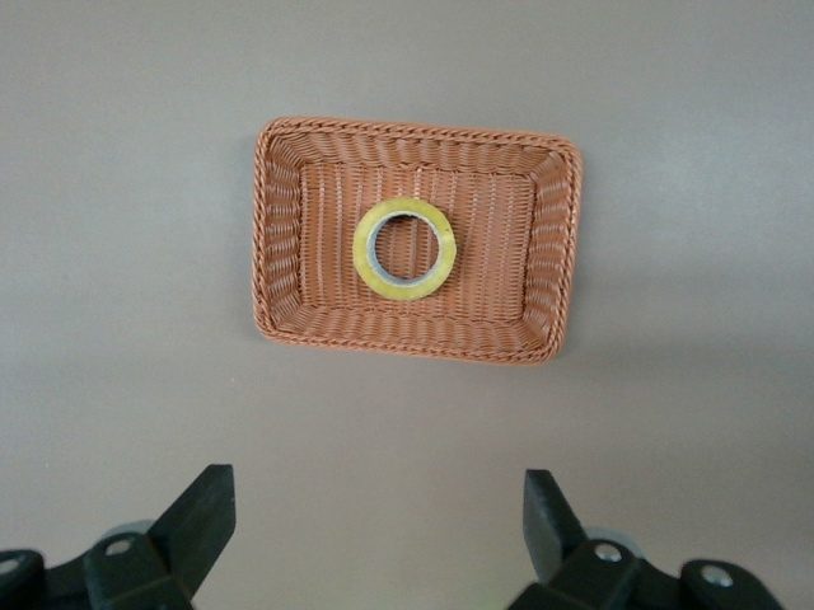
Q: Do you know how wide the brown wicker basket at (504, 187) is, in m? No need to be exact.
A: 0.24 meters
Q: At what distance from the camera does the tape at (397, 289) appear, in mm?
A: 548 millimeters
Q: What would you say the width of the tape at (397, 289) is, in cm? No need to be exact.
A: 11 centimeters
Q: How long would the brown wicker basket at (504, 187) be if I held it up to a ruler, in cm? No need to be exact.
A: 35 centimeters
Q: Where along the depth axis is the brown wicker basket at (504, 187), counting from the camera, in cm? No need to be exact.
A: 57 centimeters
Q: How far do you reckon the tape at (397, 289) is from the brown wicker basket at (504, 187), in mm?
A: 172 millimeters
